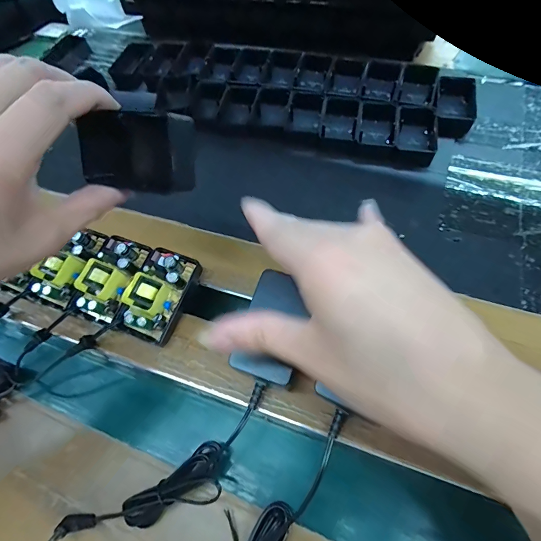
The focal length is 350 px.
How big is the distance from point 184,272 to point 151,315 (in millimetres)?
43

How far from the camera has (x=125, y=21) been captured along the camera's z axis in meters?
0.625

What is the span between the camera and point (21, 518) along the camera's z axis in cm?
26.2

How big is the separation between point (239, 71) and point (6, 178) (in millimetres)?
413

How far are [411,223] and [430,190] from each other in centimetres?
5.5

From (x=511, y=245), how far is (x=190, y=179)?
12.42 inches

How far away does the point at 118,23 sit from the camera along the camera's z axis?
0.617m

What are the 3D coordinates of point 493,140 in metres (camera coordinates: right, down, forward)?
(0.260, -0.152, 0.408)

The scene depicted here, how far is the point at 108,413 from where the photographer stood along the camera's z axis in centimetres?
36.6

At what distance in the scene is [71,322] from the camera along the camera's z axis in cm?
28.0

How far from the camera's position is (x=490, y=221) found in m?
0.357

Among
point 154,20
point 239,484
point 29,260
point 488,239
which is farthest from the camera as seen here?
point 154,20

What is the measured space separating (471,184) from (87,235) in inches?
15.35

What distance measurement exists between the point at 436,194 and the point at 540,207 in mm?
103

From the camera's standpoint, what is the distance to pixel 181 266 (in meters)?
0.278

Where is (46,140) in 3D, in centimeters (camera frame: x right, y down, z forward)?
(-10.6, -6.2, 16.5)

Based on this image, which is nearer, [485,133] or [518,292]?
[518,292]

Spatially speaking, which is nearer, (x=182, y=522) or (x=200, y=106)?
(x=182, y=522)

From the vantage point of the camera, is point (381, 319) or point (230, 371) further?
point (230, 371)

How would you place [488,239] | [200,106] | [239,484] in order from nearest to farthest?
[239,484] → [488,239] → [200,106]

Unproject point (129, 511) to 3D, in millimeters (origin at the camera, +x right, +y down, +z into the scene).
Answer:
(-98, 168, 243)

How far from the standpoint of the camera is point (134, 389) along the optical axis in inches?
14.65

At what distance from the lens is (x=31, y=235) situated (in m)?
0.171
